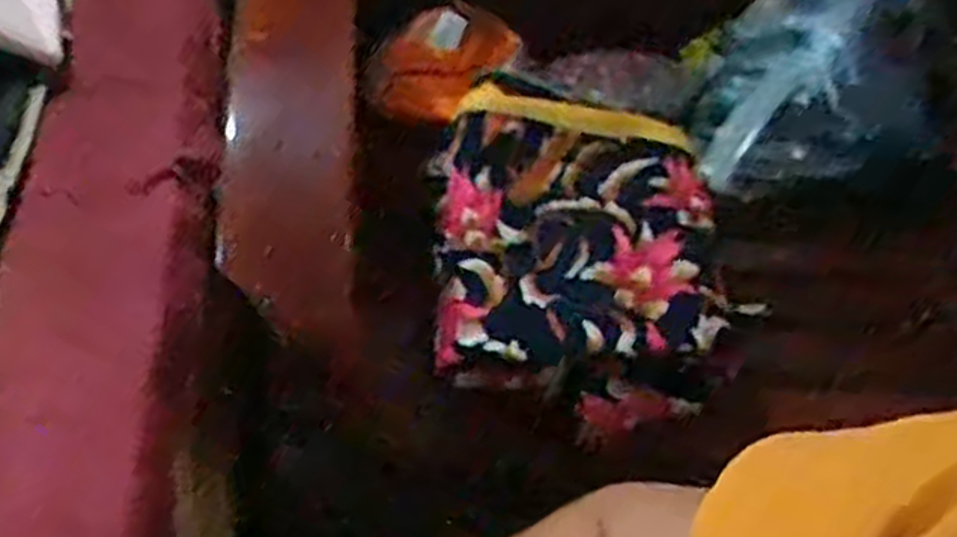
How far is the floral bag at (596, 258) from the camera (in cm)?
75.4
